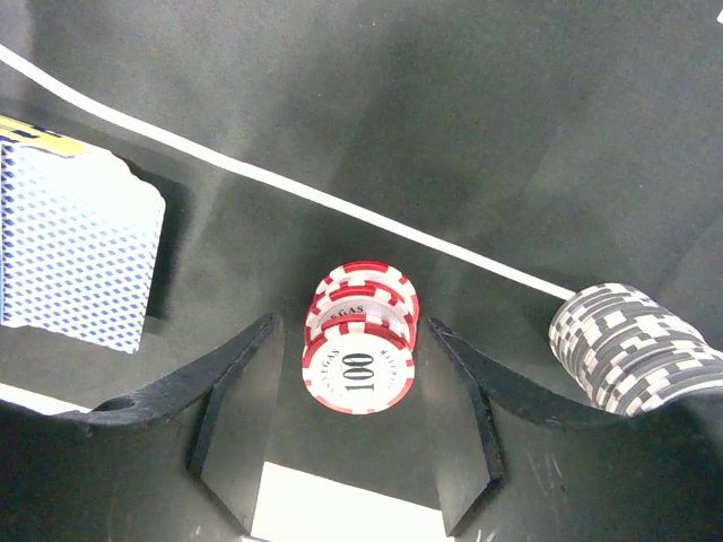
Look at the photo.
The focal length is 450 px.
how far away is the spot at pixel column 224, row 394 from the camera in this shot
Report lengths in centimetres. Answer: 8.7 cm.
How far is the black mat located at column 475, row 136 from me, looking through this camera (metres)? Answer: 0.141 m.
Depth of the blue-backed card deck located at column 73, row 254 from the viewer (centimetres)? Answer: 14.0 cm.
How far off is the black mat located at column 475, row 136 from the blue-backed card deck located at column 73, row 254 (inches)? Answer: 5.2 in.
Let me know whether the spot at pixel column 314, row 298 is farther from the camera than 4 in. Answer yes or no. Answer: Yes.
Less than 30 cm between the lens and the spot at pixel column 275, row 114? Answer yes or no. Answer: Yes.
